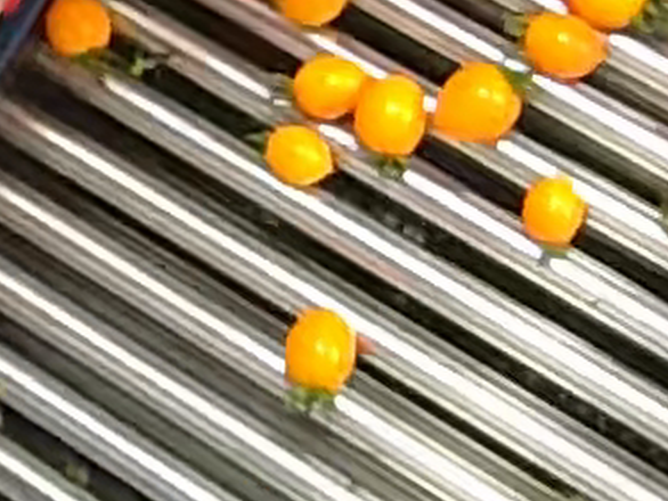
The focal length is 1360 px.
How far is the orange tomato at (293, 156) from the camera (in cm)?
57.5
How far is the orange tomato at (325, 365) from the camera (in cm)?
56.0
